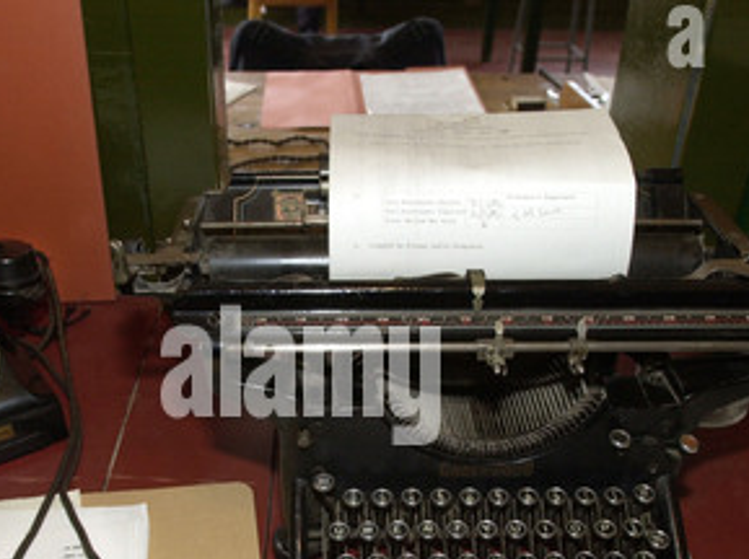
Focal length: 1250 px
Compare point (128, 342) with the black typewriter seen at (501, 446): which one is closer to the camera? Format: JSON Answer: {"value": "black typewriter seen at (501, 446)"}
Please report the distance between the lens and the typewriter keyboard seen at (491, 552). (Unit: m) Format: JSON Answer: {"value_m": 0.784}
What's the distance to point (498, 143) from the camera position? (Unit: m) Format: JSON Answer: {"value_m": 0.778}
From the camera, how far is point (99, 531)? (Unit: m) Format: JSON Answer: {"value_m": 0.835}
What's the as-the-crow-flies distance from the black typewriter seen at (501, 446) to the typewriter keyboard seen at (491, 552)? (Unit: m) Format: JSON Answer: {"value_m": 0.067}
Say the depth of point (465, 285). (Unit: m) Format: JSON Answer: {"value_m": 0.736}
